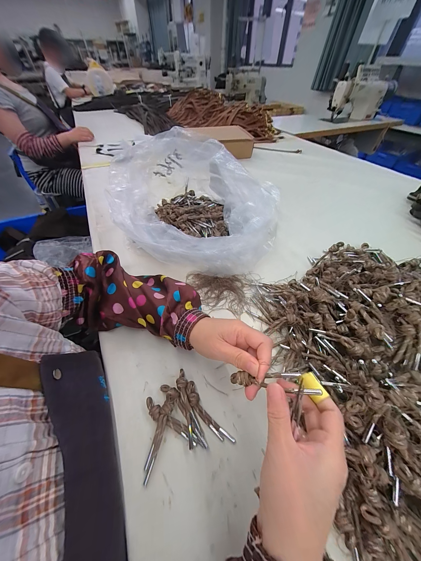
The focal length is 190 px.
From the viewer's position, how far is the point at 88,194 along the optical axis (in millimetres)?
659

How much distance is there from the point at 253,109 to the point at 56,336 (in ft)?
4.90

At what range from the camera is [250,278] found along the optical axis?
43.0 cm

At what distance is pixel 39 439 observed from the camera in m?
0.18

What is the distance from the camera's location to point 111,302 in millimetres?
302

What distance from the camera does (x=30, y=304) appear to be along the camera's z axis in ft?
0.76

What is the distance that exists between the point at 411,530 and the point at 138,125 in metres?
2.23

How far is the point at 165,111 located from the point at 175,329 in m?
2.06

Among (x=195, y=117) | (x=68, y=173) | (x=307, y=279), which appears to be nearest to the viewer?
(x=307, y=279)

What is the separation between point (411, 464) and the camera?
0.20 meters

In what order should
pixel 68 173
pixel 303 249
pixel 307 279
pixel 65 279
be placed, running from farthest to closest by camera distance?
pixel 68 173 → pixel 303 249 → pixel 307 279 → pixel 65 279

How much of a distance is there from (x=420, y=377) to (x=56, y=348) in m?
0.48

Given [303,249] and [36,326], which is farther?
[303,249]

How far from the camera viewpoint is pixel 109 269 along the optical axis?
1.058 feet

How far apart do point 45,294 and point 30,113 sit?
1507mm

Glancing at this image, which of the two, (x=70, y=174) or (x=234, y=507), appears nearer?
(x=234, y=507)

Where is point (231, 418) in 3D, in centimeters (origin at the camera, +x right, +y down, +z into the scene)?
(2.9, 19.1, 26.4)

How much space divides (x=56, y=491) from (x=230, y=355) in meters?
0.20

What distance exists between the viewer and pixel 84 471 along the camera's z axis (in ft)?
0.58

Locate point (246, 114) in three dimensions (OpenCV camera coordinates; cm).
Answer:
(21.4, -99.8, 114.7)

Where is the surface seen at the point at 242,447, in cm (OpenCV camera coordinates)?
(4.0, 21.3, 24.4)

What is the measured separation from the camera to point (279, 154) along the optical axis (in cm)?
98.9

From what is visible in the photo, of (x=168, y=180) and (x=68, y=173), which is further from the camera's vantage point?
(x=68, y=173)
